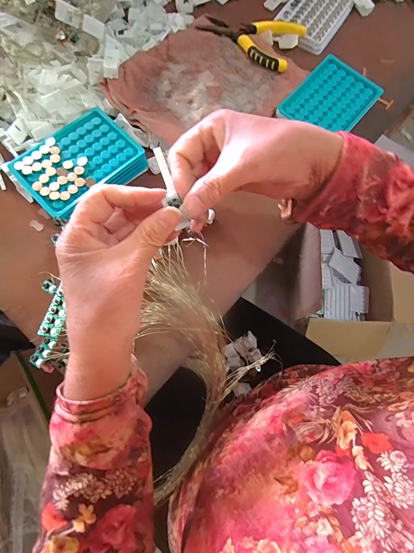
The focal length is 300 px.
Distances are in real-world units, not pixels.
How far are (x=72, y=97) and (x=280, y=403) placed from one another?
0.452 meters

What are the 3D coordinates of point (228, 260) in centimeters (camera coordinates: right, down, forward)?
(2.6, -1.9, 36.1)

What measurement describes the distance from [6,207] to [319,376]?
0.427m

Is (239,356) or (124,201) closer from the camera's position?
(124,201)

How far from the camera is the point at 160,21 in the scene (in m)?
0.455

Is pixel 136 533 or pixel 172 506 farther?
pixel 172 506

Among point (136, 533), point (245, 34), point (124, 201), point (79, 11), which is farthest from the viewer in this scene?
point (245, 34)

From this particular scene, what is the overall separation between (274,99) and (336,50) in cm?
18.3

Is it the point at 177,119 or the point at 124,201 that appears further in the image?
the point at 177,119

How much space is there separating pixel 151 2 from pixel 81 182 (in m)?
0.351

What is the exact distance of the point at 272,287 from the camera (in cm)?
111.5

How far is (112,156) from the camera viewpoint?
1.180 ft

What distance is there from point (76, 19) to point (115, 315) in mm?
401

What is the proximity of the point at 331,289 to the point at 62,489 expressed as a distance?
1004 millimetres

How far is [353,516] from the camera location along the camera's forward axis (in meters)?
0.170

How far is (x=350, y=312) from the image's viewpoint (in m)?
1.052

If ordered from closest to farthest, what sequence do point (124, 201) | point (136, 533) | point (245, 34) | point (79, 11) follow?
point (124, 201), point (136, 533), point (79, 11), point (245, 34)

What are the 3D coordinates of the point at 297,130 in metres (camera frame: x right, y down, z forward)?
(0.061, -0.098, 0.199)

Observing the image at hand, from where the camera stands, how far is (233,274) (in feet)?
1.172

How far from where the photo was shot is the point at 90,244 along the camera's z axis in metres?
0.190

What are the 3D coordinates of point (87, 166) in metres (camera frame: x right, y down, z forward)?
(-0.143, -0.131, 0.353)

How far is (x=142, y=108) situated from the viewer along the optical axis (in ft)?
1.323

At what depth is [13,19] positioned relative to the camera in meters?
0.355
